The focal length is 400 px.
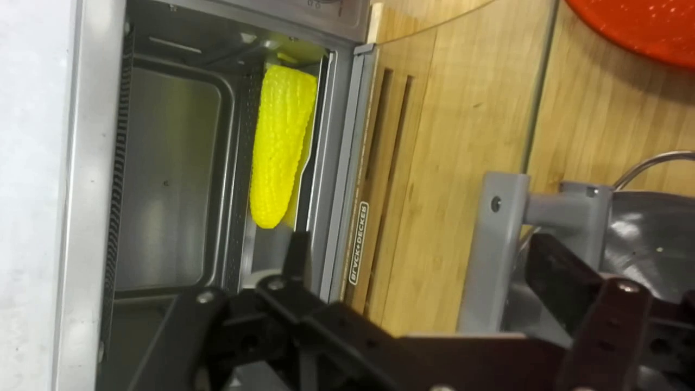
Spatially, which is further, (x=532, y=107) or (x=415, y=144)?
(x=415, y=144)

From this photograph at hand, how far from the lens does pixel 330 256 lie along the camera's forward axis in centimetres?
34.2

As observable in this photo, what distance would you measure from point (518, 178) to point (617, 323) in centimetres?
7.8

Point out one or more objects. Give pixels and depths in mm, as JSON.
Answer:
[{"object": "yellow corn toy", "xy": [284, 144], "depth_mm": 364}]

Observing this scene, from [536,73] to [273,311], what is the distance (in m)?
0.24

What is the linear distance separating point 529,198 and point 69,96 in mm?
270

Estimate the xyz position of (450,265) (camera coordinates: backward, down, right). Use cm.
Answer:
(-30.2, 5.1, 7.9)

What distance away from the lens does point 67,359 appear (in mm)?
264

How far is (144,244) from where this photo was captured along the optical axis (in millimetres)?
486

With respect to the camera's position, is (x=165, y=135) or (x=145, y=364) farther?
(x=165, y=135)

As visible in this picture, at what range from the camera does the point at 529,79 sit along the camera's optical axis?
0.861 ft

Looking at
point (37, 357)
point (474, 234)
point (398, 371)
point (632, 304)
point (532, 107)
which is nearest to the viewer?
point (398, 371)

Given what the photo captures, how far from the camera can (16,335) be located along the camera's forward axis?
469 millimetres

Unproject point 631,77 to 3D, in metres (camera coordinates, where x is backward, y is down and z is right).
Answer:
(-0.215, -0.064, 0.153)

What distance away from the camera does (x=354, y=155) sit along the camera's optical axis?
33.3 cm

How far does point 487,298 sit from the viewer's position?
174 mm

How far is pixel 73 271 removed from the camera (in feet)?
0.86

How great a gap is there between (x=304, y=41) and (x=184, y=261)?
0.34 meters
